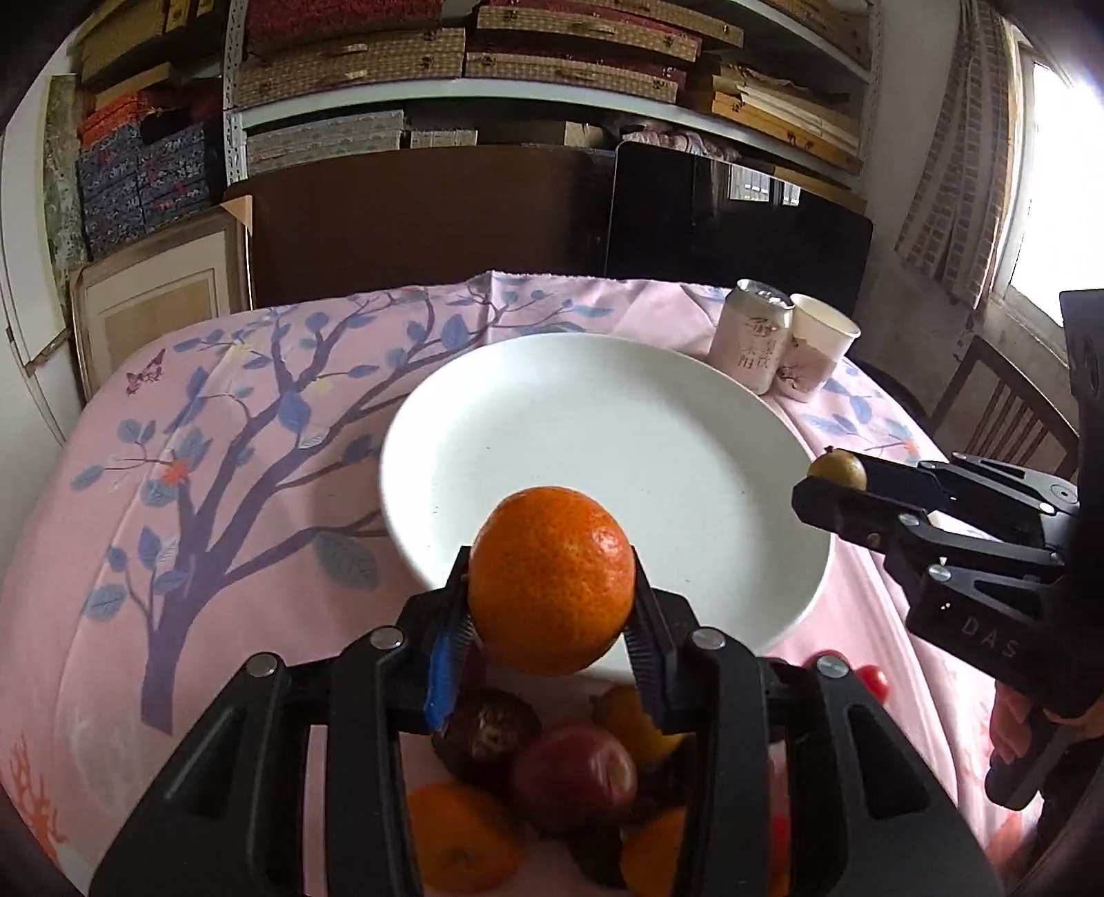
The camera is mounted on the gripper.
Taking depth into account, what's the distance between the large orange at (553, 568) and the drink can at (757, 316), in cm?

30.0

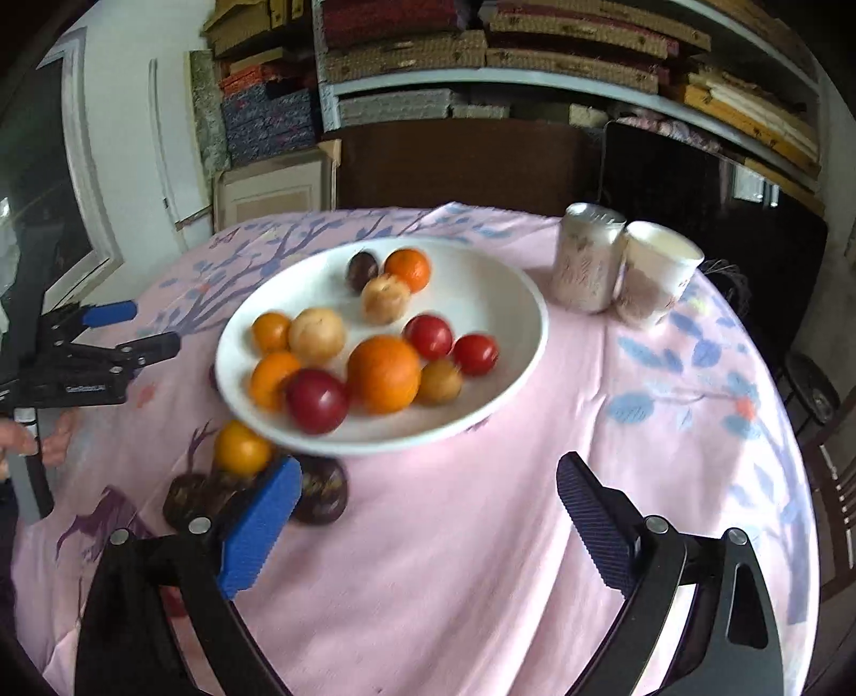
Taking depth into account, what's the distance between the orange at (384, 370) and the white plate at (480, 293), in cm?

14.9

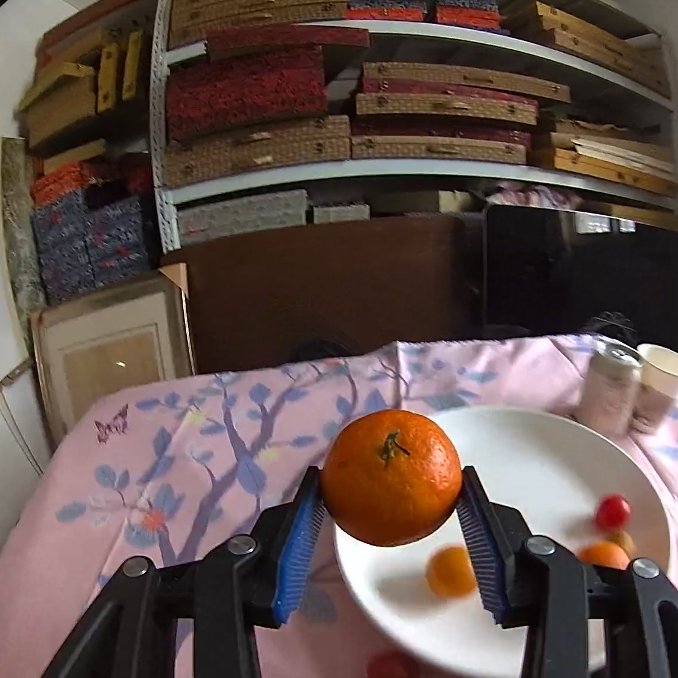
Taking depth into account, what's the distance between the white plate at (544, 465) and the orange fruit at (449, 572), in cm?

16.2

